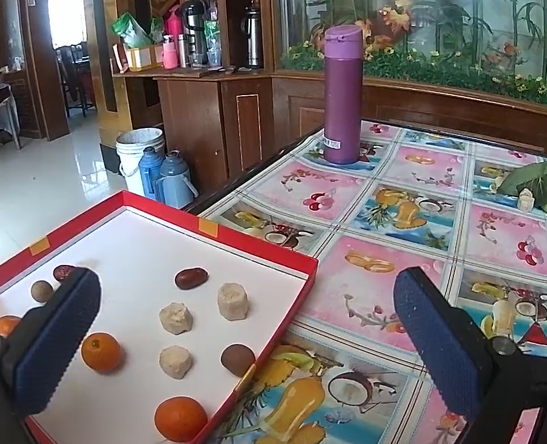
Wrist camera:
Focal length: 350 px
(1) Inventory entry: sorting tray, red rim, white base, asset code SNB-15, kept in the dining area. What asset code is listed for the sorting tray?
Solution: SNB-15
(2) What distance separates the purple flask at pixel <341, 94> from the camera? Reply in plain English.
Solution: Roughly 0.510 metres.
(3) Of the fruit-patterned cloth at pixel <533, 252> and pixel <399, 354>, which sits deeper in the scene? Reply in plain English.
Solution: It would be the fruit-patterned cloth at pixel <533, 252>.
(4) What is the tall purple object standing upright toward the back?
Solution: It is a purple drink bottle or flask with a lid.
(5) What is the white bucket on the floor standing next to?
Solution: Two blue containers
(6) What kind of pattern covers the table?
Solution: It is printed with colorful panels showing fruit and other designs.
